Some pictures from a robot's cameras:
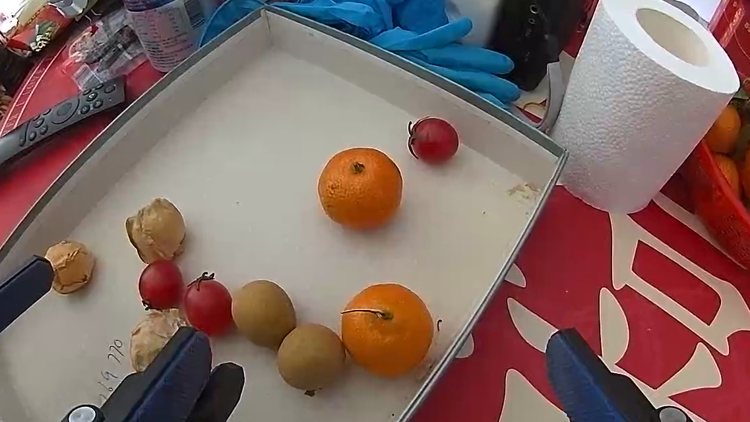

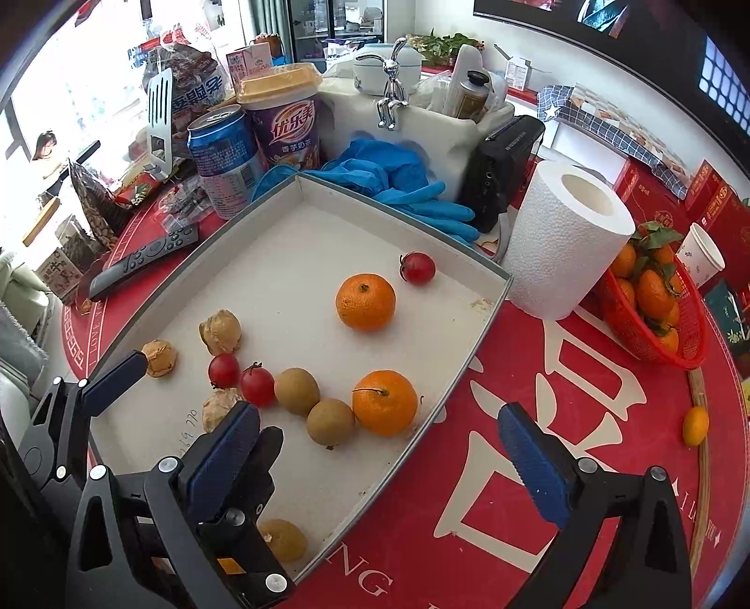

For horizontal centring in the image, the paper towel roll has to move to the left.
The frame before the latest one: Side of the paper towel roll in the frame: right.
